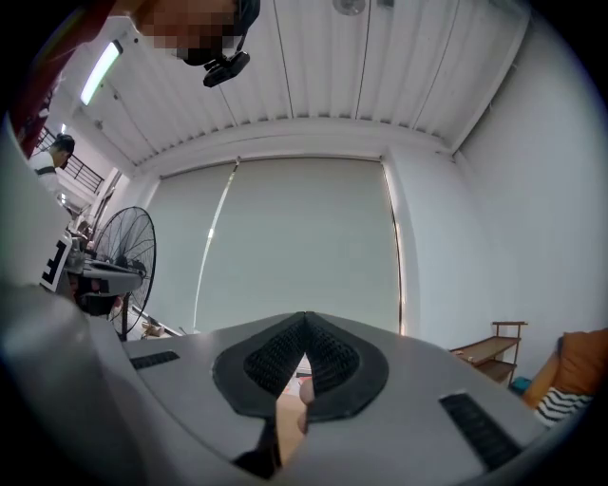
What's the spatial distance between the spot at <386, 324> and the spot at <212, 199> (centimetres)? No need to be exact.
The segment joining the spot at <386, 324> and the spot at <212, 199> has a length of 207cm.
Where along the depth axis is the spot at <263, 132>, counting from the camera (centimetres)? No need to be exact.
The estimated depth of the spot at <263, 132> from the camera is 142cm.
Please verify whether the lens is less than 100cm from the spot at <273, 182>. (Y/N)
N
